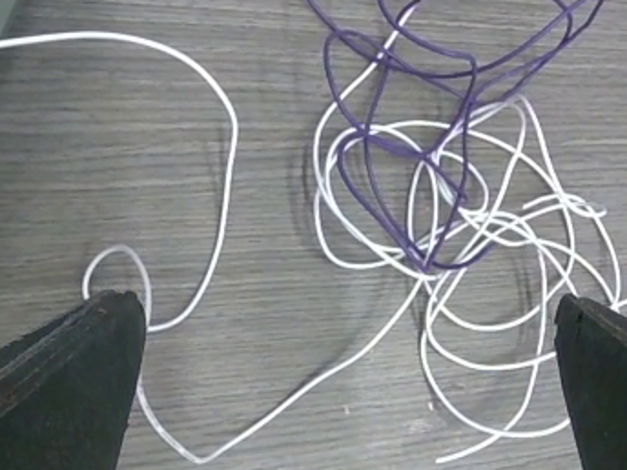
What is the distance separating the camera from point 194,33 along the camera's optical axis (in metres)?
0.270

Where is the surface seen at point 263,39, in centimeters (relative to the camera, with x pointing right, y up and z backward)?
(-1.9, 7.6, -27.7)

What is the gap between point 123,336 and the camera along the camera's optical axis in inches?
5.55

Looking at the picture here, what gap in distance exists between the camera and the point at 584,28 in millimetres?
320

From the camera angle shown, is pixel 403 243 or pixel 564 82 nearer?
pixel 403 243

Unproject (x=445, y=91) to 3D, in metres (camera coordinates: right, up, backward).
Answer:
(0.055, 0.060, -0.296)

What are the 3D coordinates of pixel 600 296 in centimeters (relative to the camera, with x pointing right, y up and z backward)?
(12.6, -2.7, -30.5)

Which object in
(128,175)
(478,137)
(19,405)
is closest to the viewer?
(19,405)

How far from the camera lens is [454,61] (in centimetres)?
29.9

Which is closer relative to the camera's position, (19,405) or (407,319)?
(19,405)

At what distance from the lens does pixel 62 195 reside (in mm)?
251

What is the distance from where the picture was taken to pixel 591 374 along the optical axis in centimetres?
12.6

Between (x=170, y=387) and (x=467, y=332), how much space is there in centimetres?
11.7

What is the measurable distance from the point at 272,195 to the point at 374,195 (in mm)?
41

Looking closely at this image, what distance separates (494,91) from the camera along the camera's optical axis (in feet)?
0.993

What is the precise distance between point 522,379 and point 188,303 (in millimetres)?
139

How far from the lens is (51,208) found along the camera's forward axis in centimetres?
24.9

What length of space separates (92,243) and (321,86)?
0.342 ft

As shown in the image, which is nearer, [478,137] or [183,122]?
[183,122]

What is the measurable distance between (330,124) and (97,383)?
174 millimetres

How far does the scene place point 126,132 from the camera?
0.259m

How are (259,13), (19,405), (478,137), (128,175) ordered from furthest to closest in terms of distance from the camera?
(478,137) > (259,13) > (128,175) > (19,405)

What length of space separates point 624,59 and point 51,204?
0.841 feet
